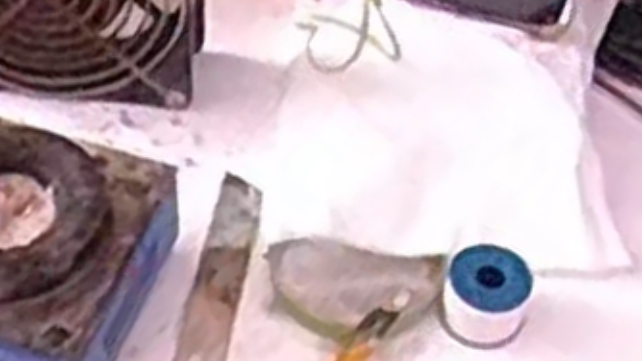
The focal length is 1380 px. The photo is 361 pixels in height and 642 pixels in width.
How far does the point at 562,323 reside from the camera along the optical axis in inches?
20.03

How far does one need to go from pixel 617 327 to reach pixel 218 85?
0.196m

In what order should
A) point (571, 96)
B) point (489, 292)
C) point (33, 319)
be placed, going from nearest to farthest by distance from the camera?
point (33, 319), point (489, 292), point (571, 96)

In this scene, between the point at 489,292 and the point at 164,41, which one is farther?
the point at 164,41

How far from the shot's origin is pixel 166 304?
1.670ft

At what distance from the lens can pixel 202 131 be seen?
57.0cm

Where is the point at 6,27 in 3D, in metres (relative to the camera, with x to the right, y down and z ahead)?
(-0.126, -0.061, 0.552)

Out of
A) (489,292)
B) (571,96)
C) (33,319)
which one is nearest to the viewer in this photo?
(33,319)

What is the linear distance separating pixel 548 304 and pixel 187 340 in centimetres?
13.4

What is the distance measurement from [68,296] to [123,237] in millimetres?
30

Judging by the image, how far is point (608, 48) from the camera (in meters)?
0.587

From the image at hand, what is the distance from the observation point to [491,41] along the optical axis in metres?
0.565

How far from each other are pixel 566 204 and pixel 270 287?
11.8 cm

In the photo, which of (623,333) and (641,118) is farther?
(641,118)

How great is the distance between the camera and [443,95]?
55.7 cm

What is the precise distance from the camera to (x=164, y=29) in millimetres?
558

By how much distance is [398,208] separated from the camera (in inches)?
20.66

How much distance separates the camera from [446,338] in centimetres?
50.4

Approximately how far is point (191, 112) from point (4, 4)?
0.087 m

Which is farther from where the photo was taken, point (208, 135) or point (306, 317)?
point (208, 135)

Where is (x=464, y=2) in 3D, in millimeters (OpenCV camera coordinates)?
(59, -74, 584)

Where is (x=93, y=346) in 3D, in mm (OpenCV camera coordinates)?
(-77, 56, 463)

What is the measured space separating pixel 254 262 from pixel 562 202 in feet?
0.394
